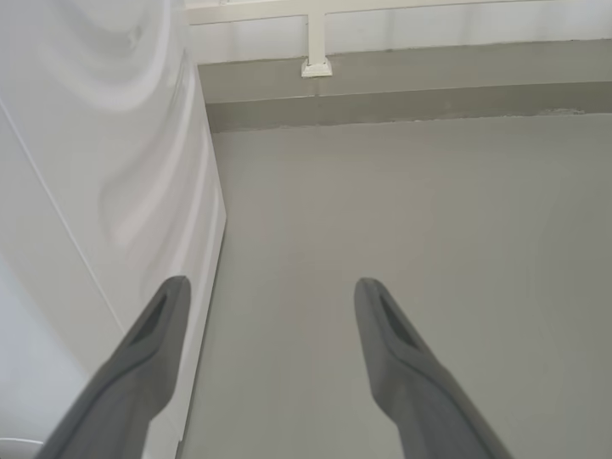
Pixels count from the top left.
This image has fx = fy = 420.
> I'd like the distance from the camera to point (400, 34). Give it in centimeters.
114.4
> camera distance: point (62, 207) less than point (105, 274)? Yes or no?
Yes
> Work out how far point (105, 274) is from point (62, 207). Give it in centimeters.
6.8
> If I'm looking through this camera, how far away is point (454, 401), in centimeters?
7.2
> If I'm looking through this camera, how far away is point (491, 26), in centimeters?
113.7
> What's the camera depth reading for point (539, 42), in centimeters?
116.6
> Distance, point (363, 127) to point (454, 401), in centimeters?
102.7
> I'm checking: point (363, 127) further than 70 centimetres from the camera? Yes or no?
Yes
